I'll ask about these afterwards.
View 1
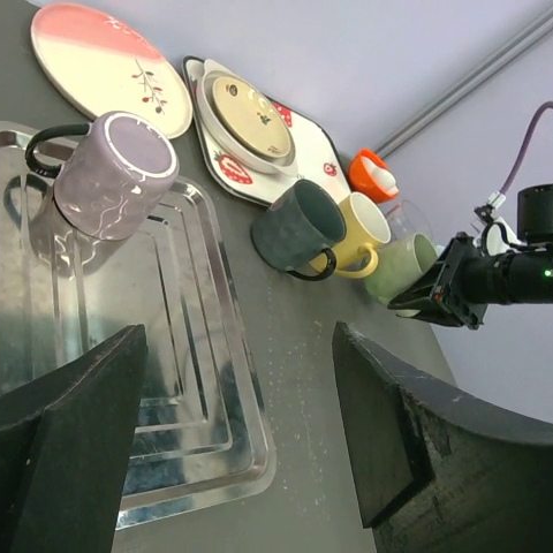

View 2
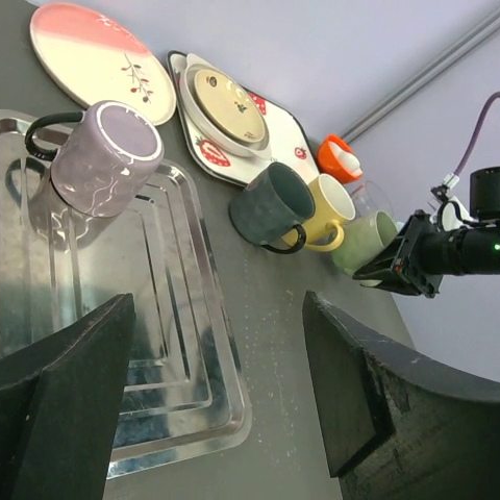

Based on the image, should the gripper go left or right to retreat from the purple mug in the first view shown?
Right

